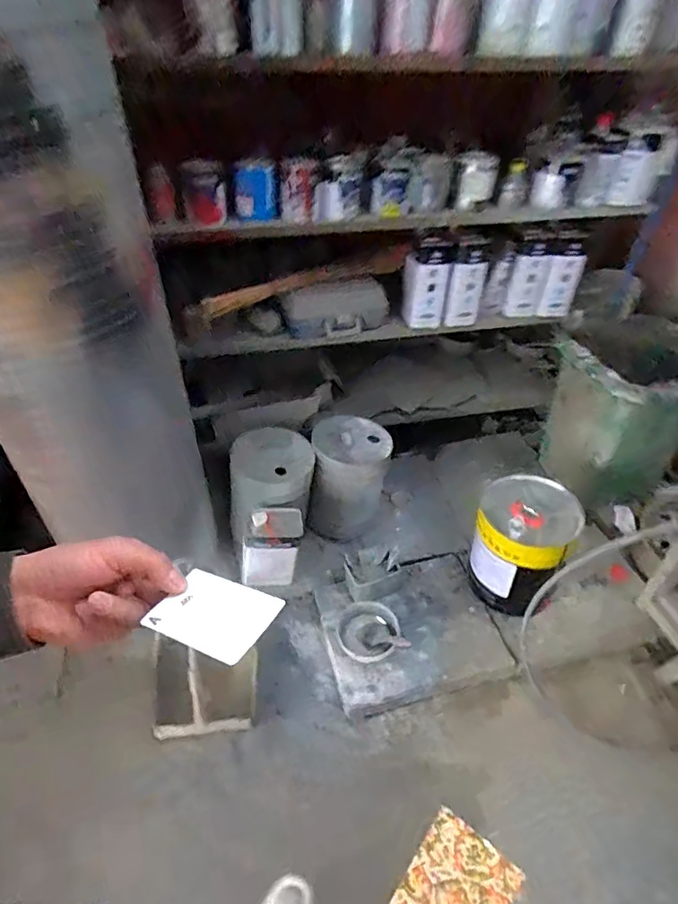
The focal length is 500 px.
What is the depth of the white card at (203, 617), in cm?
33.5
